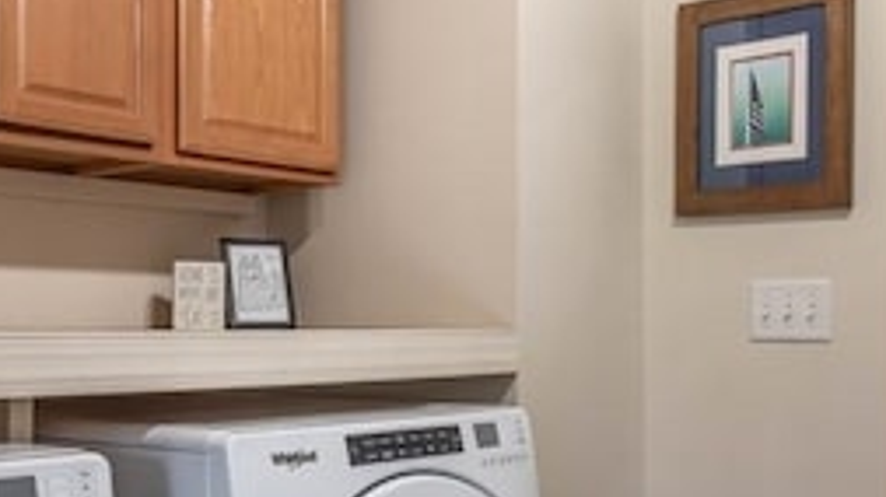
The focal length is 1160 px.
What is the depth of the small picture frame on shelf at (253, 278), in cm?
220.1
